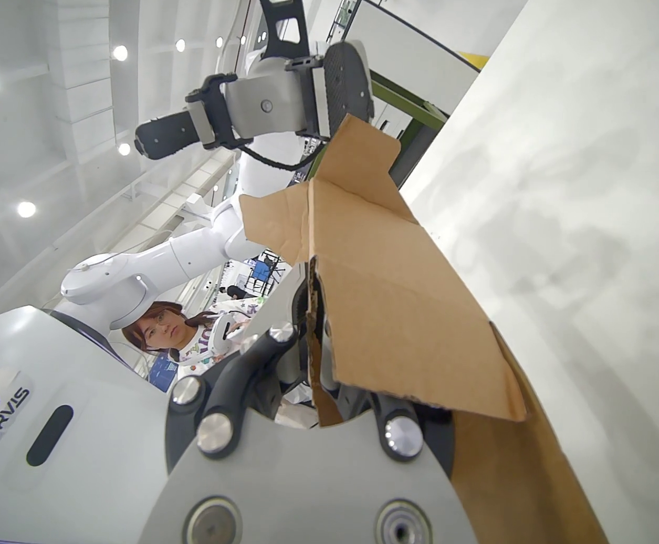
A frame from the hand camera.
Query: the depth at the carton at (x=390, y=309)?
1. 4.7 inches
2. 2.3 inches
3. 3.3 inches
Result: 3
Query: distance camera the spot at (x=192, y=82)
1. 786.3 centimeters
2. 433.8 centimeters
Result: 2
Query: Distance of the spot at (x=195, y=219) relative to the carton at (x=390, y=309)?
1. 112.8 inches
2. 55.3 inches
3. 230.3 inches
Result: 3
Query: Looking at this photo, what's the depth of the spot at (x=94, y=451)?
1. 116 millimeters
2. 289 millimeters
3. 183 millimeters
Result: 2
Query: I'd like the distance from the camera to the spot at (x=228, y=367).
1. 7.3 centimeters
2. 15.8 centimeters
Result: 1
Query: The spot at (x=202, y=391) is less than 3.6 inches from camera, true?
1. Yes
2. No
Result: 1
